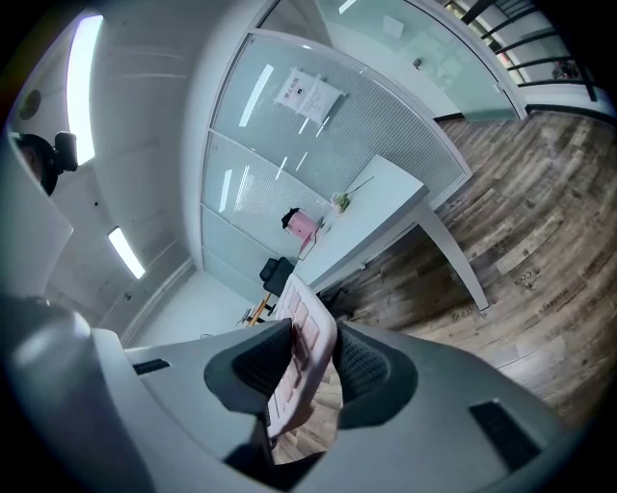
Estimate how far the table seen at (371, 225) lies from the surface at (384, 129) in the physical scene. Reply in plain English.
The real-world distance between the surface at (384, 129) and the table seen at (371, 225) is approximately 1100 millimeters.
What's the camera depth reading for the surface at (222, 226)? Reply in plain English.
From the viewpoint of this photo, the surface at (222, 226) is 2084 millimeters away.
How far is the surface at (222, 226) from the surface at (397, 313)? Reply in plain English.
Going straight from the surface at (222, 226) to the surface at (397, 313) covers 2496 millimeters.
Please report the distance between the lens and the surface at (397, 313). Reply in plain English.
The surface at (397, 313) lies at roughly 932 millimeters from the camera.
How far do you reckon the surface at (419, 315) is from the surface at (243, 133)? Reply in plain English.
The surface at (419, 315) and the surface at (243, 133) sit about 2165 millimeters from each other.
